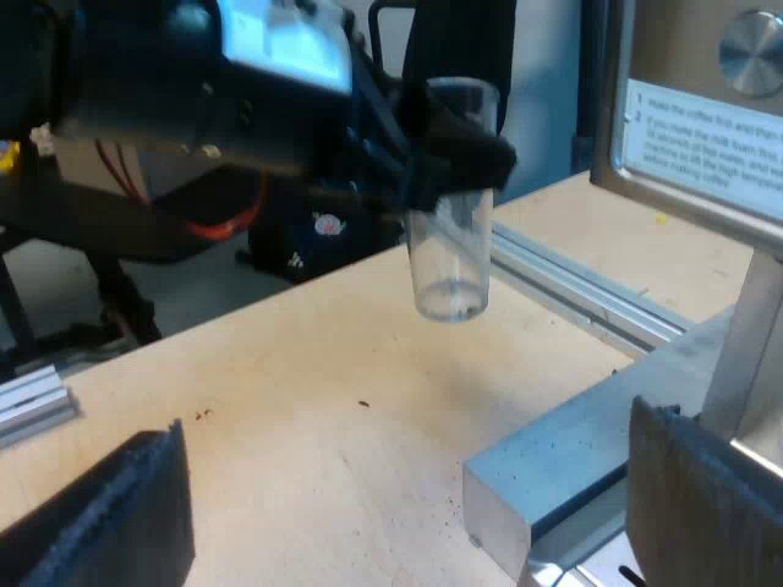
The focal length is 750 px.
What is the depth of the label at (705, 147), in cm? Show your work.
Physical size ≈ 2.4 cm
Edges: (695, 190), (717, 102)
Size in pixels = √((717 − 695)² + (190 − 102)²) = 91 px
Distance from the camera = focal length × physical size / size in pixels = 750 × 2.4 / 91 = 19.8 cm
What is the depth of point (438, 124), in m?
0.304
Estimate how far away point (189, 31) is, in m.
0.251
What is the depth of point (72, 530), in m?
0.073
